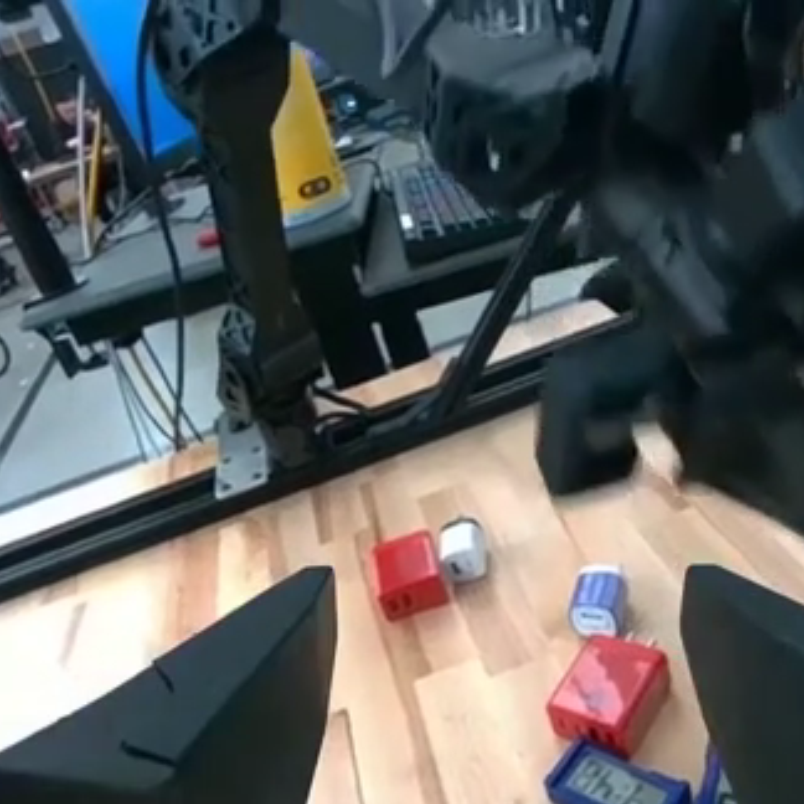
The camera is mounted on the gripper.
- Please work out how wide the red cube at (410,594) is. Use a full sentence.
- Width-wise, the red cube at (410,594) comes in at 4.3 cm.
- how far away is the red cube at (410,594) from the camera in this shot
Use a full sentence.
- In camera coordinates, the red cube at (410,594) has a depth of 54.5 cm.
